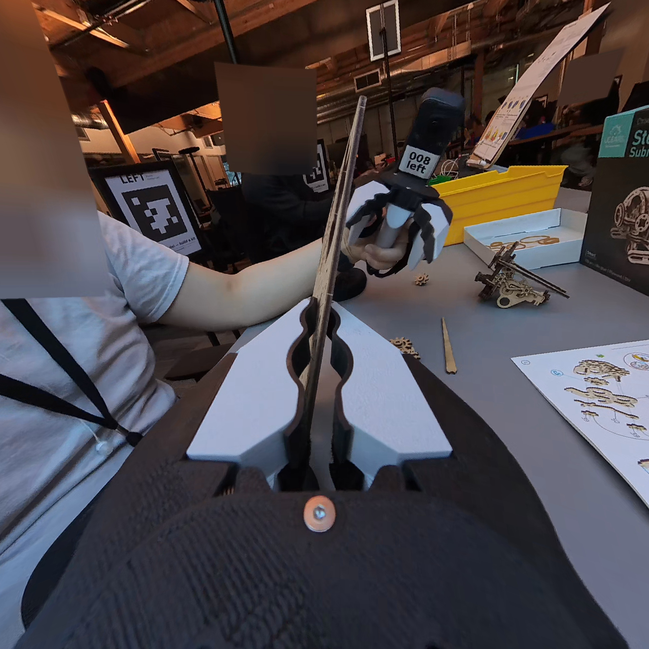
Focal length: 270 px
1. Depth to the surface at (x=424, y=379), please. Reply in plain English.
Along the camera's viewing axis, the surface at (x=424, y=379) is 0.085 m out.
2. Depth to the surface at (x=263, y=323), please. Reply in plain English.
Along the camera's viewing axis, the surface at (x=263, y=323) is 0.461 m out.
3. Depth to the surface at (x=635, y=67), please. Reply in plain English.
Along the camera's viewing axis, the surface at (x=635, y=67) is 4.546 m out.
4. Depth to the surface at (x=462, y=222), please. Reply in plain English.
Along the camera's viewing axis, the surface at (x=462, y=222) is 0.547 m out.
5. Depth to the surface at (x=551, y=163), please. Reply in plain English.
Along the camera's viewing axis, the surface at (x=551, y=163) is 3.344 m out.
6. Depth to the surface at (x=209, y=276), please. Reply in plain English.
Along the camera's viewing axis, the surface at (x=209, y=276) is 0.445 m out.
